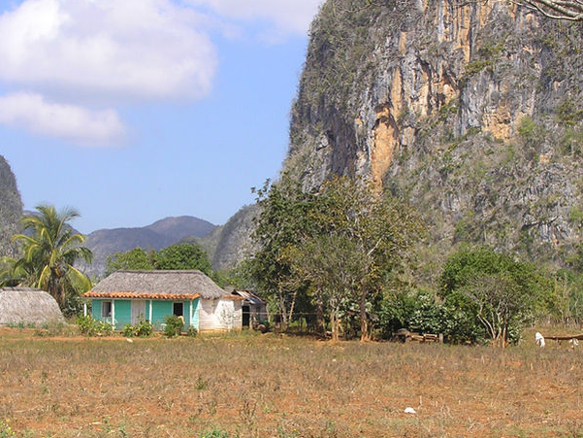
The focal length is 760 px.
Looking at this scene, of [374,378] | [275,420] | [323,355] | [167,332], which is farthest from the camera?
[167,332]

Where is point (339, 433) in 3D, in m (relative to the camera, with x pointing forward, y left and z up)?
(9.23, -0.58, -2.62)

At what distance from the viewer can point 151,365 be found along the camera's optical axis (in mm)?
18362

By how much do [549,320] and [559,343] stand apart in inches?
829

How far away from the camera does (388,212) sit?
32.9 meters

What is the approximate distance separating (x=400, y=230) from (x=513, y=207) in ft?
164

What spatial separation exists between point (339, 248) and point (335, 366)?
44.9ft

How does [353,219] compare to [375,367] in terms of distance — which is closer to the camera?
[375,367]

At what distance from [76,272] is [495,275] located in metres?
23.8

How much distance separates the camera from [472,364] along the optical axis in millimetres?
19009

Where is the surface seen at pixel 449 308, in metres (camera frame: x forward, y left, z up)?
(30.55, -6.35, -3.59)

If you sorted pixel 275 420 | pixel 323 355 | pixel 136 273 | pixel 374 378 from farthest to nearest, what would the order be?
pixel 136 273 > pixel 323 355 > pixel 374 378 > pixel 275 420

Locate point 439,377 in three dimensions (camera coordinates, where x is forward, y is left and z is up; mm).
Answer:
(16075, -3145, -3352)

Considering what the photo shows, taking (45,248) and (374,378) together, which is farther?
(45,248)

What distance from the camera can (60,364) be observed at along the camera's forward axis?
1815 centimetres

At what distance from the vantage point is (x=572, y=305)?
52.3 meters

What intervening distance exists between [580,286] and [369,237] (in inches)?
1409

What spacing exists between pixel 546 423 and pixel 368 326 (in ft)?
78.9

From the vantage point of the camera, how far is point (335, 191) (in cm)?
3521

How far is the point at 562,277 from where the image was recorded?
208 ft

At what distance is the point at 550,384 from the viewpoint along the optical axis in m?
15.4

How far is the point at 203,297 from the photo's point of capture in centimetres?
3814

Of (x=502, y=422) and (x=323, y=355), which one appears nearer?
(x=502, y=422)
